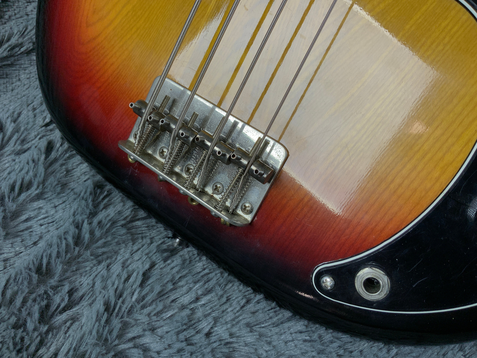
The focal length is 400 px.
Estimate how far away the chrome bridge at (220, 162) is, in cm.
18.5
